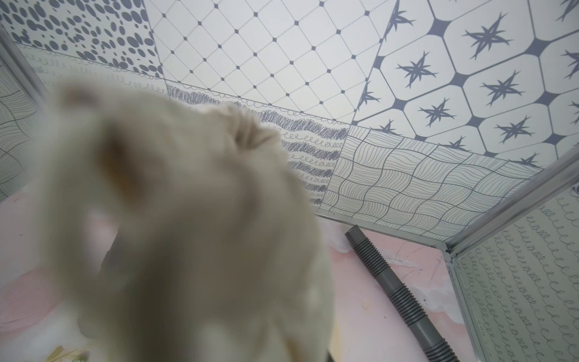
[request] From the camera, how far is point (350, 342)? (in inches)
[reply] 15.4 in
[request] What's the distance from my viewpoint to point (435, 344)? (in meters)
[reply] 0.373 m
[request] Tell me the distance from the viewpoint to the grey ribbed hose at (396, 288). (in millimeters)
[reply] 431 mm
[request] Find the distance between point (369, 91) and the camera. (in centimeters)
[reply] 36.7 cm
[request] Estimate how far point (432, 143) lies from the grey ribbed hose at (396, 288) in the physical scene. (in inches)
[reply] 11.4 in
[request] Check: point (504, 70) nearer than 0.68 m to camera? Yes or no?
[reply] yes
